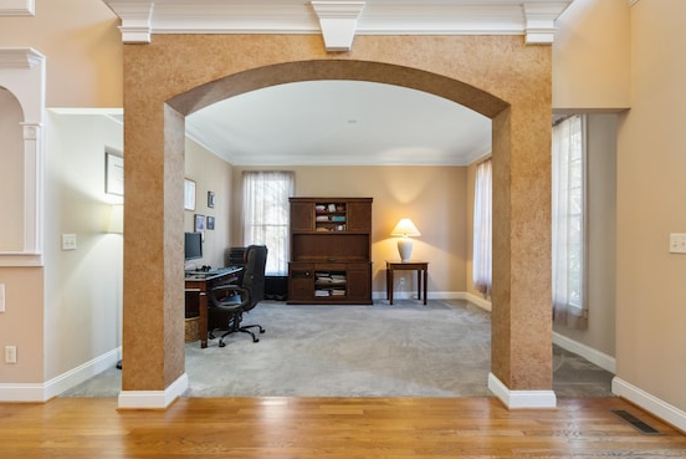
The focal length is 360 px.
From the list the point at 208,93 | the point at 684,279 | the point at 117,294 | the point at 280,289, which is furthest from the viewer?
the point at 280,289

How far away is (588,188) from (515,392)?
7.11 ft

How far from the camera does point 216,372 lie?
10.0 ft

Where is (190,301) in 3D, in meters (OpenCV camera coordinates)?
(-1.78, 0.85, 4.16)

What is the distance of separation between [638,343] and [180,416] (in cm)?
311

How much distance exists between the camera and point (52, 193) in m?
2.62

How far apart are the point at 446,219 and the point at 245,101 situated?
14.4 ft

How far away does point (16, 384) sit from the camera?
248 centimetres

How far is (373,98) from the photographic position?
4091mm

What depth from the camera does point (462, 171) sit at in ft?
22.8

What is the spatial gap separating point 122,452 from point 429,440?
5.54ft

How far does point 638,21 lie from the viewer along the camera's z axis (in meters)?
2.47

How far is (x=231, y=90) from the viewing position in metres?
2.70

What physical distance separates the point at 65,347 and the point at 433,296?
18.7 feet

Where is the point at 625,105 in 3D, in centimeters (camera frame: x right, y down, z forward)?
(199, -87, 253)

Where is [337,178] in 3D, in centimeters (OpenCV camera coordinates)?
(-11, -98, 691)

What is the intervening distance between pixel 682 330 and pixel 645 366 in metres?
0.41

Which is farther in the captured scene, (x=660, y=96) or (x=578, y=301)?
(x=578, y=301)

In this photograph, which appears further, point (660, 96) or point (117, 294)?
point (117, 294)

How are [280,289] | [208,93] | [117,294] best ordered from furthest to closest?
[280,289] > [117,294] > [208,93]

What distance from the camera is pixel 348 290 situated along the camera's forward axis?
6.33m

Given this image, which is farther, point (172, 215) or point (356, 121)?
point (356, 121)

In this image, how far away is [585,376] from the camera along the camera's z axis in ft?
9.75
